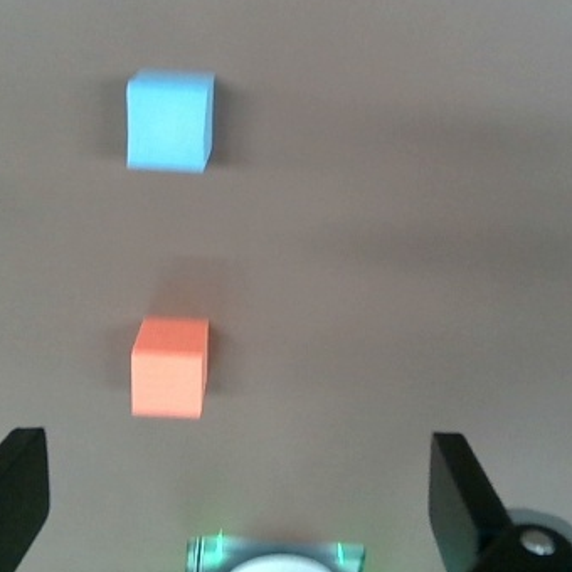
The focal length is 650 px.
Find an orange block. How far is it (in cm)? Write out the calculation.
Pixel: (170, 354)
Edge pixels: (167, 417), (171, 318)
Apparent size = √((171 − 167)² + (417 − 318)²) = 99 px
Real size ≈ 8.8 cm
Distance from the camera = focal length × real size / apparent size = 650 × 8.8 / 99 = 57.8 cm
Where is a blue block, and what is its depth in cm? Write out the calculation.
Pixel: (170, 105)
Edge pixels: (128, 119), (211, 122)
Apparent size = √((211 − 128)² + (122 − 119)²) = 83 px
Real size ≈ 6.0 cm
Distance from the camera = focal length × real size / apparent size = 650 × 6.0 / 83 = 47.0 cm
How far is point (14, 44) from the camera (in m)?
0.515
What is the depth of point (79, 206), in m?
0.565
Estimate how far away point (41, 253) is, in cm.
57.9
